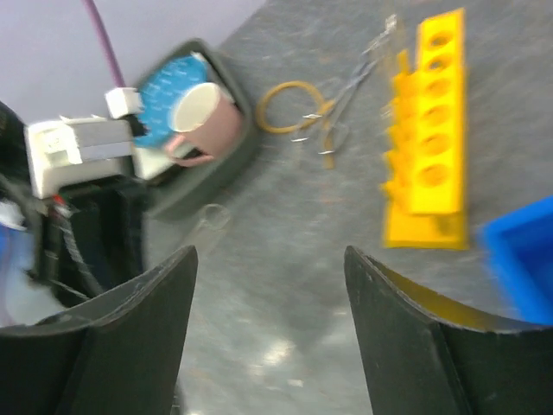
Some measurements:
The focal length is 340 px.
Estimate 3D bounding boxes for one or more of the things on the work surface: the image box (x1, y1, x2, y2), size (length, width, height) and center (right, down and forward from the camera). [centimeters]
1. yellow test tube rack: [383, 9, 467, 249]; [22.9, 8.3, 9.2]; [15.7, -7.8, 36.1] cm

